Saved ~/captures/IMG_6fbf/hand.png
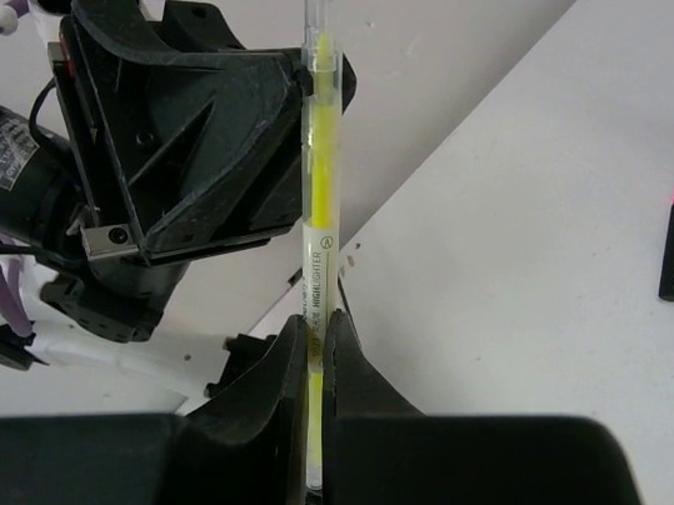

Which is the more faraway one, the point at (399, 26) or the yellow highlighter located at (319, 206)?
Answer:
point at (399, 26)
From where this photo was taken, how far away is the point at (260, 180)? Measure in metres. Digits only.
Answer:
0.152
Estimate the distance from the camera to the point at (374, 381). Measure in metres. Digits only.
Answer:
0.090
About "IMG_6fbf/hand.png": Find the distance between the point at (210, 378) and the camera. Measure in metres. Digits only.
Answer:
0.442
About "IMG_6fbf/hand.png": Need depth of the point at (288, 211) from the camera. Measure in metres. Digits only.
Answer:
0.178
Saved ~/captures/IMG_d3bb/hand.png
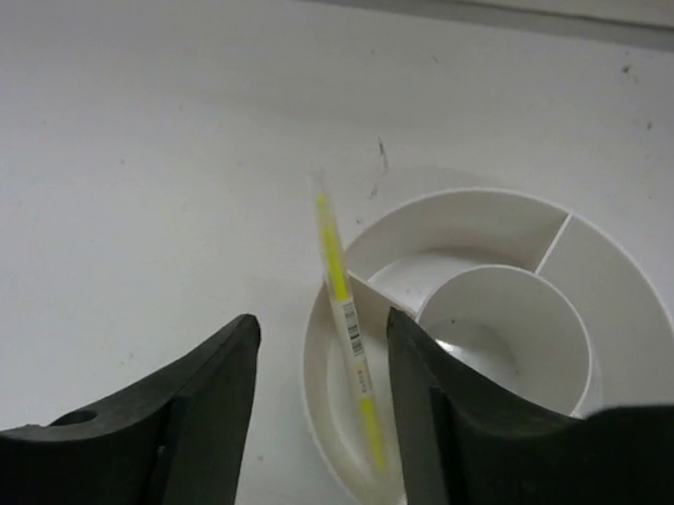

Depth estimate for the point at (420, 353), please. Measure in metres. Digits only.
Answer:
0.105
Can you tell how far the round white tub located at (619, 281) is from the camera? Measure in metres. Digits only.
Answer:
0.210
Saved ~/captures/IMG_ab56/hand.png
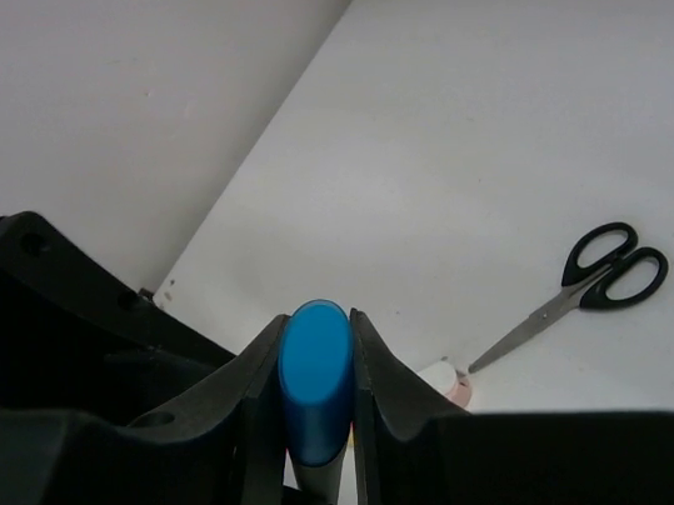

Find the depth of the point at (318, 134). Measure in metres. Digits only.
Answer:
0.695
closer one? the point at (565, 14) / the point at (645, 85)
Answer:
point at (645, 85)
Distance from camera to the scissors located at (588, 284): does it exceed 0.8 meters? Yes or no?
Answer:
no
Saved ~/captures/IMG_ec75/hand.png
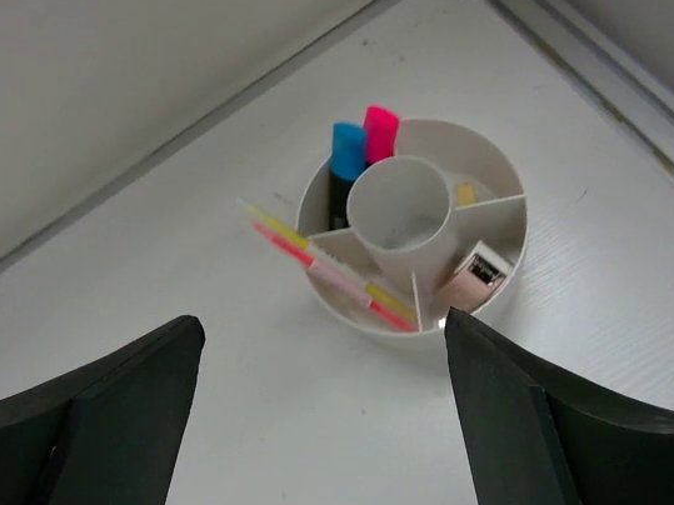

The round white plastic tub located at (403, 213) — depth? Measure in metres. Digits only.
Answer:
0.320
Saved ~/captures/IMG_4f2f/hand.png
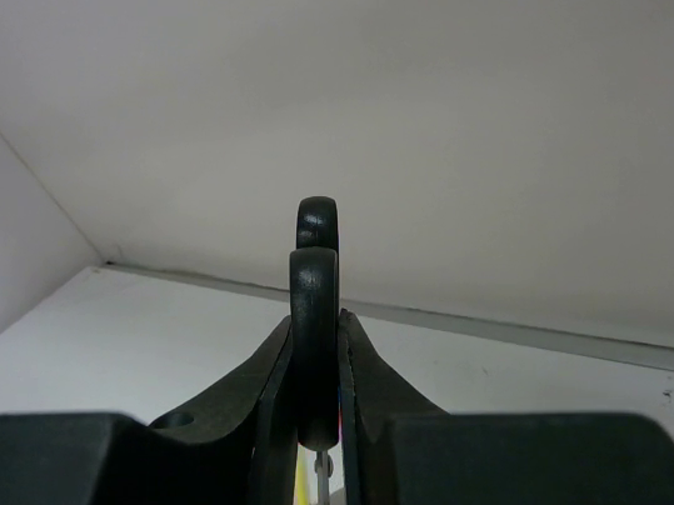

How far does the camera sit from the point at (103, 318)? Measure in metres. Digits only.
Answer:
0.770
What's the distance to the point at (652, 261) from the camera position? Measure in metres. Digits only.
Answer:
0.341
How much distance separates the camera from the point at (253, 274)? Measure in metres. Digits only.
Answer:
0.679
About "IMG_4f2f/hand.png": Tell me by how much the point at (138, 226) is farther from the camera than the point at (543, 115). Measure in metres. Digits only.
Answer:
0.484
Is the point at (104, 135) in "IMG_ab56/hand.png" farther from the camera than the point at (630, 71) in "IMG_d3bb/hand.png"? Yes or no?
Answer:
yes
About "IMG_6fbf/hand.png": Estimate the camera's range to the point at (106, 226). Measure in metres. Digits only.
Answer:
0.167
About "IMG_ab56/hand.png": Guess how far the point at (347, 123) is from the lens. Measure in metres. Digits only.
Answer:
0.662
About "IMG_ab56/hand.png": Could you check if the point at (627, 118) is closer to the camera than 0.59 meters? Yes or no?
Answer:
yes
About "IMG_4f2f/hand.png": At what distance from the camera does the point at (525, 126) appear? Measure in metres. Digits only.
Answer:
0.328
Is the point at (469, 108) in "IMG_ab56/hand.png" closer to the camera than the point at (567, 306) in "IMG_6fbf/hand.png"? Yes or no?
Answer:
no
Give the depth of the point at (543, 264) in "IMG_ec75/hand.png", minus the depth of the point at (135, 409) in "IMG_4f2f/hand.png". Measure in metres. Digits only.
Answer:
-0.185
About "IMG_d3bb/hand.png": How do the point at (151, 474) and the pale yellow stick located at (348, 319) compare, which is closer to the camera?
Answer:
point at (151, 474)
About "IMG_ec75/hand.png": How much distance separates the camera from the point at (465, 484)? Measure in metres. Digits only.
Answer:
0.334
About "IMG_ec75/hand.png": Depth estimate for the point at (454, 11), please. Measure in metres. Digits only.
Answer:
0.471
